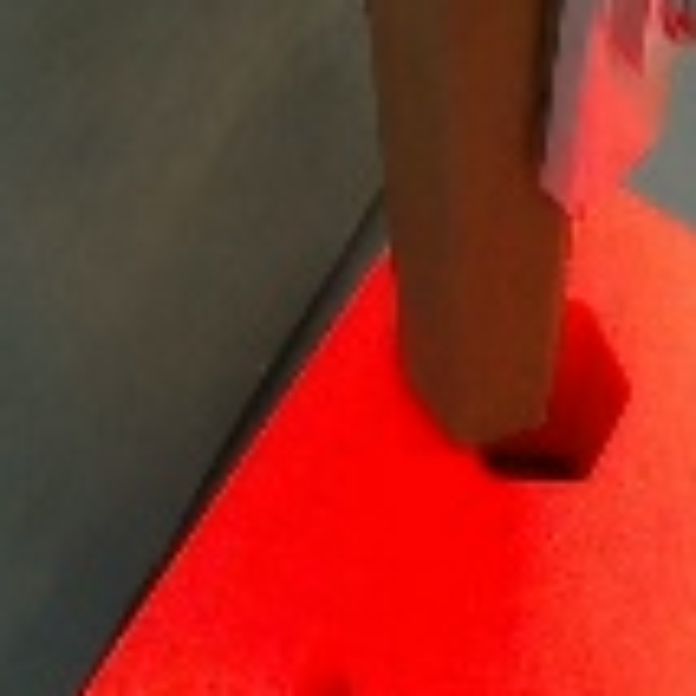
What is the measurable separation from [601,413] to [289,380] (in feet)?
0.278

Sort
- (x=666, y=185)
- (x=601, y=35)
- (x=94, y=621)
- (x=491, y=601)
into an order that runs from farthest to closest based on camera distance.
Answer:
(x=666, y=185)
(x=94, y=621)
(x=491, y=601)
(x=601, y=35)

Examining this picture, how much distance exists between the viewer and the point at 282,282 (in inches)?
10.51

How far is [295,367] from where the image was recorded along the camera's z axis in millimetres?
267

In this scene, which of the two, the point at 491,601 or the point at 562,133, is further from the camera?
the point at 491,601

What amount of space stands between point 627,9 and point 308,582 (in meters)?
0.106

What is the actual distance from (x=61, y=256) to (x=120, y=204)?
1.7 cm

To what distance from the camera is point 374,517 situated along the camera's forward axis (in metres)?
0.194

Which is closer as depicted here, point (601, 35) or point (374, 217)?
point (601, 35)

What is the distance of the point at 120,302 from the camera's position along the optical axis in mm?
241

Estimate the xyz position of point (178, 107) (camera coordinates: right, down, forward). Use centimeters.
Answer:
(-4.1, -4.4, 25.0)

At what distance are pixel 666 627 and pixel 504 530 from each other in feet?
0.104

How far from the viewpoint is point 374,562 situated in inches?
7.47

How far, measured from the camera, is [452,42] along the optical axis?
0.393 feet

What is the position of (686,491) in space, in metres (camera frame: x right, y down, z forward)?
(0.064, 0.020, 0.189)

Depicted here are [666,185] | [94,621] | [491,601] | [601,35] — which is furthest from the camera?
[666,185]

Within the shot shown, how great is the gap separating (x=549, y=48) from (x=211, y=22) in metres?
0.149

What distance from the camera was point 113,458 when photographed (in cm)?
23.8

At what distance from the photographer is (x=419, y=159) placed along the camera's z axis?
0.142 metres

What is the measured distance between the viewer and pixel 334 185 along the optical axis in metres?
0.277

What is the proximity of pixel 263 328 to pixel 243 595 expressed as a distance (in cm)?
8.3

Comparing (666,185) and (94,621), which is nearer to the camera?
(94,621)

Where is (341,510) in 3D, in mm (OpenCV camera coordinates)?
(-1, 23, 195)
